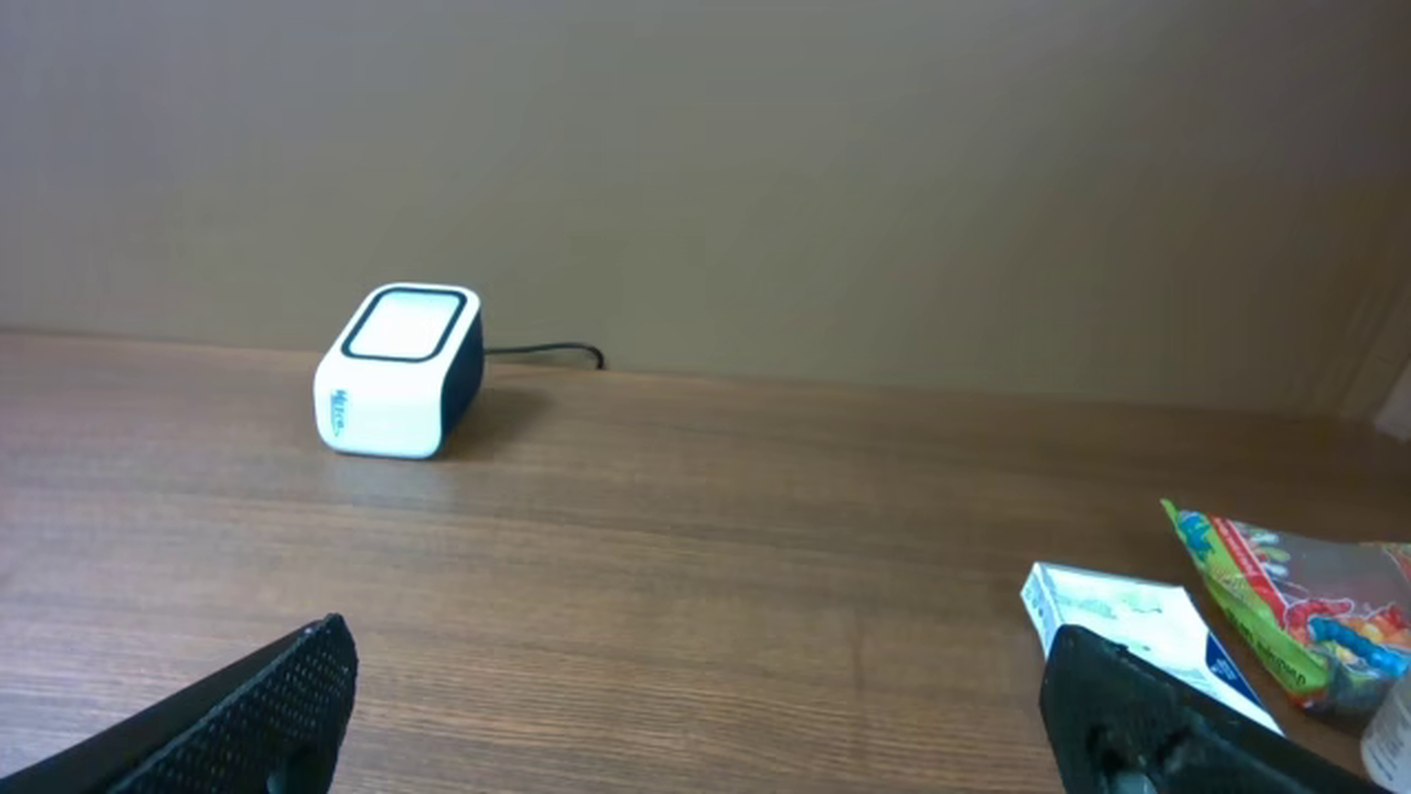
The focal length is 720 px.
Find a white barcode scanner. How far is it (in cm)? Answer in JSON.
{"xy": [400, 373], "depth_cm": 47.7}
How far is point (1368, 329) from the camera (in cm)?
58.6
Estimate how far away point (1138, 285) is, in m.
0.584
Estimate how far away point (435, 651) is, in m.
0.338
